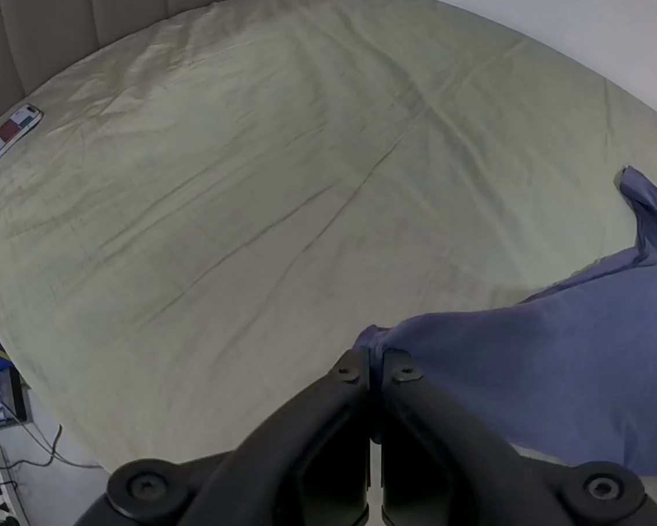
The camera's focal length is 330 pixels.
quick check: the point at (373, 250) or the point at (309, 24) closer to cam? point at (373, 250)
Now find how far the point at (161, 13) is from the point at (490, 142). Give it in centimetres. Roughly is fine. 65
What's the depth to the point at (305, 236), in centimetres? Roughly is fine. 26
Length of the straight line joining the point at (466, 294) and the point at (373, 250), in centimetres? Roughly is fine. 8
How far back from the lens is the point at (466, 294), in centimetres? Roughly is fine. 24
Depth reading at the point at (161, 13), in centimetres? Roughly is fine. 47
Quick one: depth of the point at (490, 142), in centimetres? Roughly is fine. 34
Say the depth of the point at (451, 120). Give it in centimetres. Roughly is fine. 36
